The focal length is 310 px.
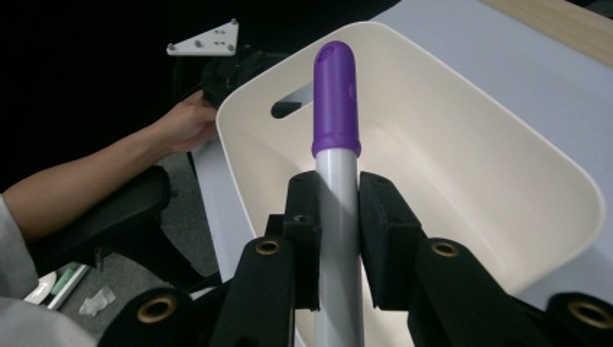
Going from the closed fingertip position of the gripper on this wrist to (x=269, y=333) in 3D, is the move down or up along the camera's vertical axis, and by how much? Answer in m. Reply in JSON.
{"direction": "down", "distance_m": 0.016}

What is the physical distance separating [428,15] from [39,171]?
638 millimetres

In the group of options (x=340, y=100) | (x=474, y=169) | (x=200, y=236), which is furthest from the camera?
(x=200, y=236)

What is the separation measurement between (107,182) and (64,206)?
6.2cm

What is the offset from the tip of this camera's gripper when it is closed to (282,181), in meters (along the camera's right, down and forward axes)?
(-0.036, -0.001, 0.256)

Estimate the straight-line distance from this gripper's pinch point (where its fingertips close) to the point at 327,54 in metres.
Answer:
0.061

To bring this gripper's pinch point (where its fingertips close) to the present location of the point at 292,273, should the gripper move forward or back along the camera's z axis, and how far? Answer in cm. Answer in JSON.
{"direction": "back", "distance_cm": 4.9}

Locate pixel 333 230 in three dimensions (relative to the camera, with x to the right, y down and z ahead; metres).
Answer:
(0.008, 0.017, 0.093)

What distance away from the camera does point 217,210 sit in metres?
0.417

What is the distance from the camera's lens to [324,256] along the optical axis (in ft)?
0.299

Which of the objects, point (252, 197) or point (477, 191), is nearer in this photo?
point (252, 197)

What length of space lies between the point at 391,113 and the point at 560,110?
7.02 inches

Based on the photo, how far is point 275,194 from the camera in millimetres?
334

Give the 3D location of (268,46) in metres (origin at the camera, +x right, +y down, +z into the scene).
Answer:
(-0.069, -0.236, 0.578)

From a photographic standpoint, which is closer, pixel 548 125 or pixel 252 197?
pixel 252 197

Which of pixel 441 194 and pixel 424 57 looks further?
pixel 441 194

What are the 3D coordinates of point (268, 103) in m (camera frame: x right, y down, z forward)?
(-0.038, -0.073, 0.322)

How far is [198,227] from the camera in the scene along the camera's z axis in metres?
1.274

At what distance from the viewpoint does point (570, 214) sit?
180 millimetres

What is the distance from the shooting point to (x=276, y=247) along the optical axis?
0.234ft

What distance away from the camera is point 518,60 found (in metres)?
0.383

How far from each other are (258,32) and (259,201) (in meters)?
0.407

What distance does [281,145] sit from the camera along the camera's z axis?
365 mm

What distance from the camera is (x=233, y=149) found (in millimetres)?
279

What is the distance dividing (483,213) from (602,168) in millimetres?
121

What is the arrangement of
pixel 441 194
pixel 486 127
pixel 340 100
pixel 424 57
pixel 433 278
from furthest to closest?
pixel 441 194, pixel 424 57, pixel 486 127, pixel 340 100, pixel 433 278

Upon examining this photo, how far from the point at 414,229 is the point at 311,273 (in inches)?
1.06
